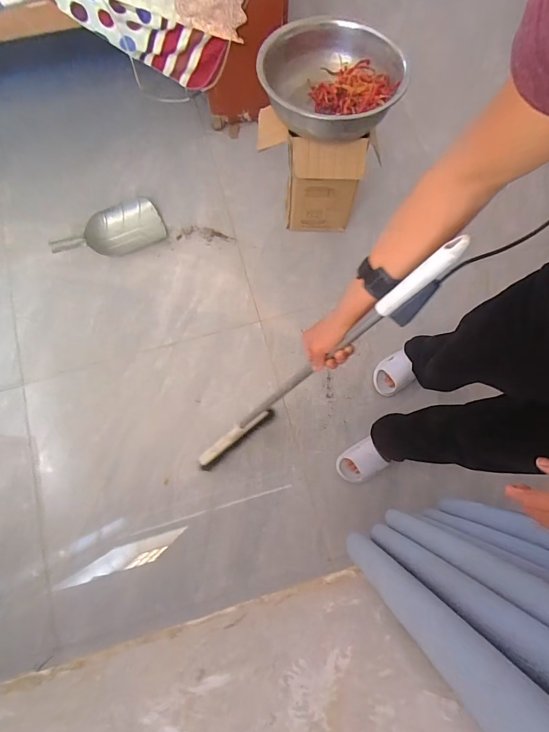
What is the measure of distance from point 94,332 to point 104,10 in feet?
2.839

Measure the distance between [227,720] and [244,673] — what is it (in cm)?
10.1

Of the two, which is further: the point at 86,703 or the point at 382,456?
the point at 382,456

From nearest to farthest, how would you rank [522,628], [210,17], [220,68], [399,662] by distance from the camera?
[522,628]
[399,662]
[210,17]
[220,68]

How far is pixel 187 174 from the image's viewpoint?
1.269 metres

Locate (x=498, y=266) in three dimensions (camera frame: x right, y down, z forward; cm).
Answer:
(72.1, -32.0, 111.0)

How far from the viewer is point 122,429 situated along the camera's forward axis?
1.077 m

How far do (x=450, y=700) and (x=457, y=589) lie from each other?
0.139 m

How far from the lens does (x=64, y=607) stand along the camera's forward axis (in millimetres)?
1083

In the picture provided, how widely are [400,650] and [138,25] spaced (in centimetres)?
157.6

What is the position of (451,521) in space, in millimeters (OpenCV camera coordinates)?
(379, 332, 738)

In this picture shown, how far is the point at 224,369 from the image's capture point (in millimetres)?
1139

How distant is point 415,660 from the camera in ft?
1.810

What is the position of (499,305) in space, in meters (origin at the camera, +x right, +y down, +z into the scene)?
(0.346, -0.094, 0.530)

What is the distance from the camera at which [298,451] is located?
3.531 feet

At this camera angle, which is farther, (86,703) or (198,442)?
(198,442)

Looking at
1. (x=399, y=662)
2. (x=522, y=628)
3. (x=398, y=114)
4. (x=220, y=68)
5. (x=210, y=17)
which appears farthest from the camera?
(x=398, y=114)

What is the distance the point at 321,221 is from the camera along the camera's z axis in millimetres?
1216

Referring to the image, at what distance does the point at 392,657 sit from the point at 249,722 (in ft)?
0.817

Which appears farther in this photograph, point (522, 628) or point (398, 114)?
point (398, 114)

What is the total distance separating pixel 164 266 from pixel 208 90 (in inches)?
24.17

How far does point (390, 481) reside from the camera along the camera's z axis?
3.442ft

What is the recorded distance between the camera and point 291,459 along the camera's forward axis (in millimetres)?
1068
